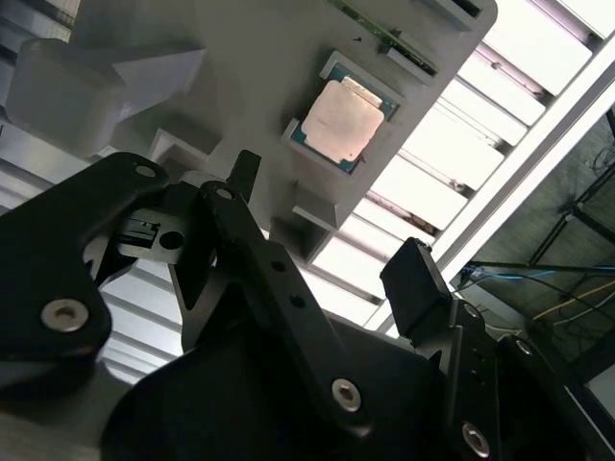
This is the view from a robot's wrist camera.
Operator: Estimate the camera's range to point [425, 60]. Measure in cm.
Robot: 21.6 centimetres
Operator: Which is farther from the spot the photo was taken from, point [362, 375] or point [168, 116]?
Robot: point [168, 116]
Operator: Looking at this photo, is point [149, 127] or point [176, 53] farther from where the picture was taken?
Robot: point [149, 127]
